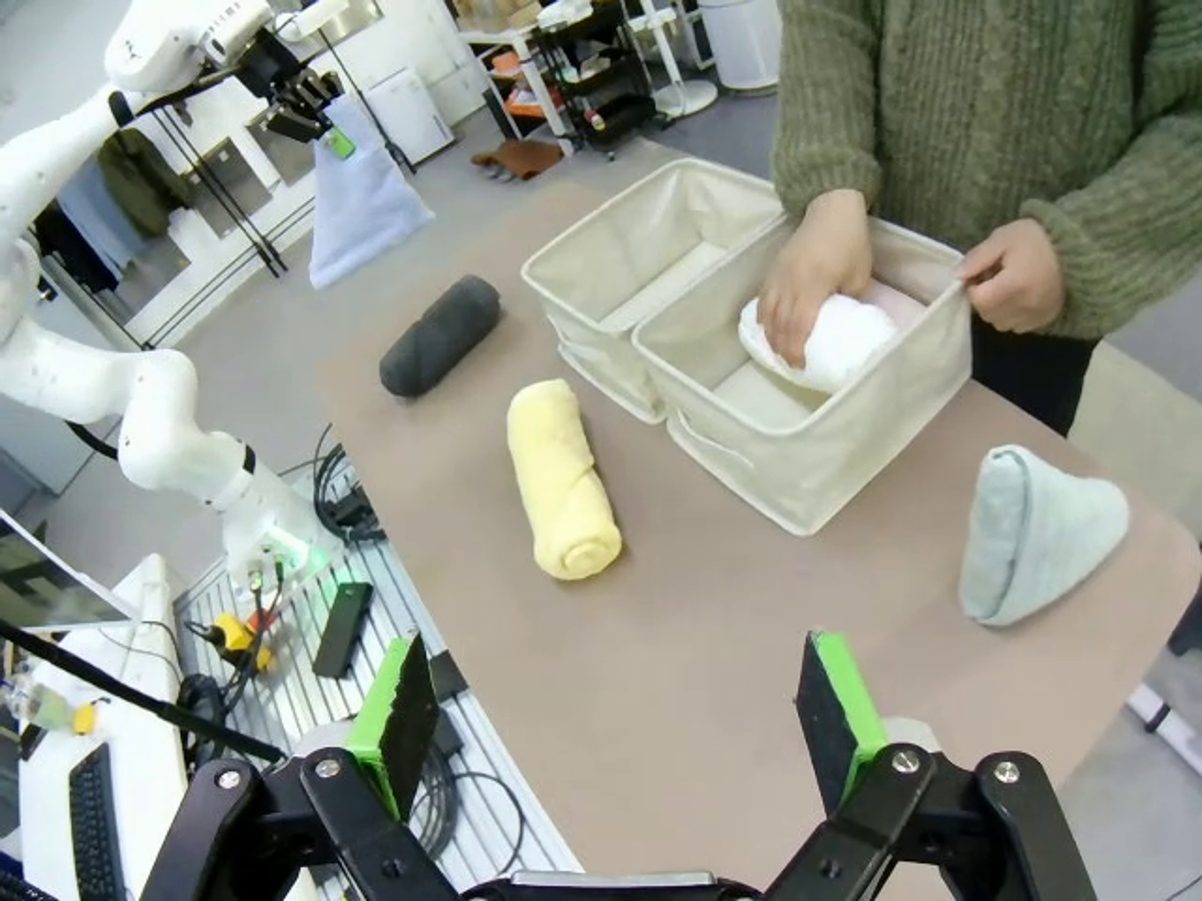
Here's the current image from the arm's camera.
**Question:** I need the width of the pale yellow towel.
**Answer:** 7.7cm

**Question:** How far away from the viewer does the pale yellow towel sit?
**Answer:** 62.6cm

